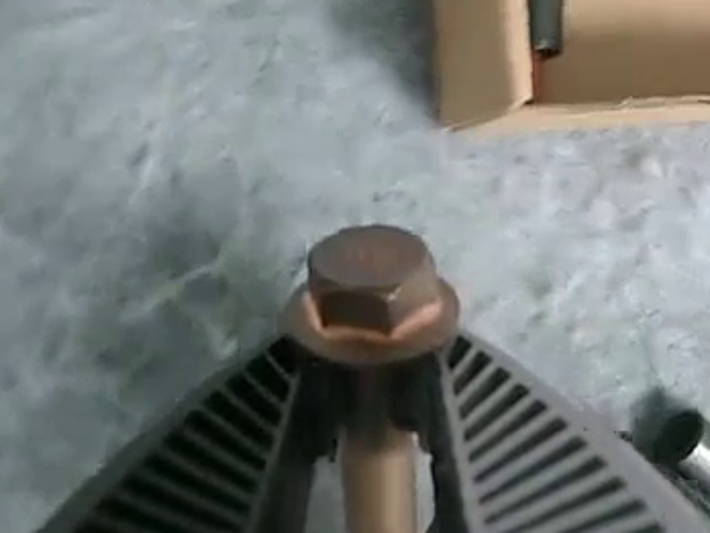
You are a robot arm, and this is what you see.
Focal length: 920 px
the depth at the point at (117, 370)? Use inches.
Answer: The point at (117, 370) sits about 8.9 inches away.
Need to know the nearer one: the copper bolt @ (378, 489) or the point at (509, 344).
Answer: The copper bolt @ (378, 489), it seems.
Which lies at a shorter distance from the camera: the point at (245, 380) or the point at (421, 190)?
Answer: That's the point at (245, 380).
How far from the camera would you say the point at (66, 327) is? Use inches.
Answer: 8.8 inches, roughly.
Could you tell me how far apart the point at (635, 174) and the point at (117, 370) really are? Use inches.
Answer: Around 5.9 inches.
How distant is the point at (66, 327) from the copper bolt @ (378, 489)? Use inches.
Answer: About 4.8 inches.
